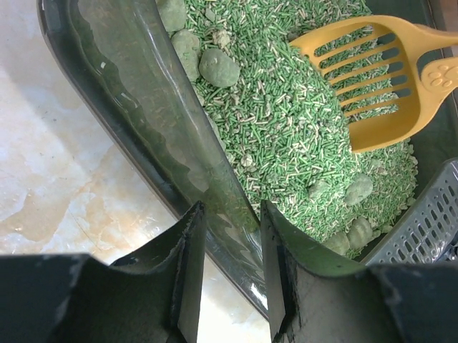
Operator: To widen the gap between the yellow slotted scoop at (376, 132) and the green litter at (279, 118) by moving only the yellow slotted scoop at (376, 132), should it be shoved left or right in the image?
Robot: right
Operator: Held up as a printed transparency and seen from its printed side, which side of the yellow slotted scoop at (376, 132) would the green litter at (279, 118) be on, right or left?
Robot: left
